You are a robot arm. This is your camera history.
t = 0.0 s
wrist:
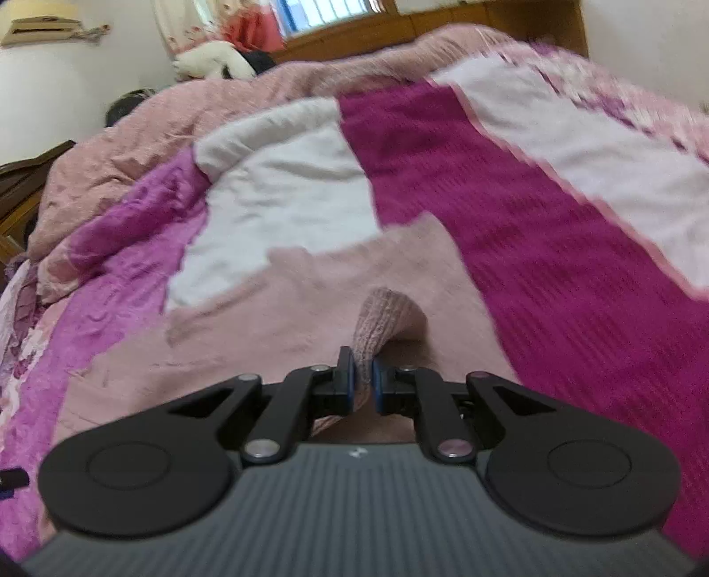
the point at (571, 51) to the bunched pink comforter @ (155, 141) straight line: 215.7 centimetres
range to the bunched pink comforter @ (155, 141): 77.5 centimetres
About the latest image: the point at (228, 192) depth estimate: 52.6 centimetres
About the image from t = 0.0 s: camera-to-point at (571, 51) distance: 131.9 centimetres
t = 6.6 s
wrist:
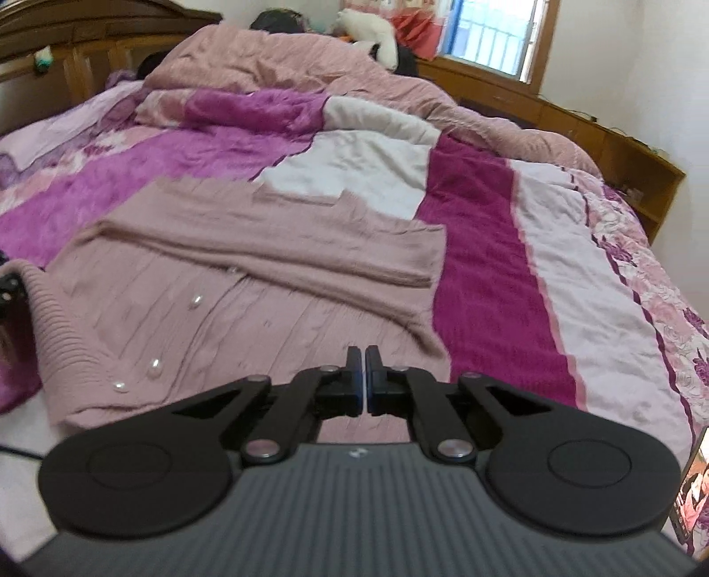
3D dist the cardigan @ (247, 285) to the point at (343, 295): 9.6 centimetres
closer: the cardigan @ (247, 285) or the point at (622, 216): The cardigan @ (247, 285)
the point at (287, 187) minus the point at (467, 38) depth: -172.4 centimetres
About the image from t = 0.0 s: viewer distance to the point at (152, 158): 70.6 centimetres
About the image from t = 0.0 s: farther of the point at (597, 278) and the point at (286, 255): The point at (286, 255)
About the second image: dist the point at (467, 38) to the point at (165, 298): 310.5 centimetres
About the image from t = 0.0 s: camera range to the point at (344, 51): 183.7 centimetres
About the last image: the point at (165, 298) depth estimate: 27.2 centimetres
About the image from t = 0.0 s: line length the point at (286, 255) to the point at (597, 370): 27.0 centimetres
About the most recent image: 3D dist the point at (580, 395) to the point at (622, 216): 67.0 centimetres
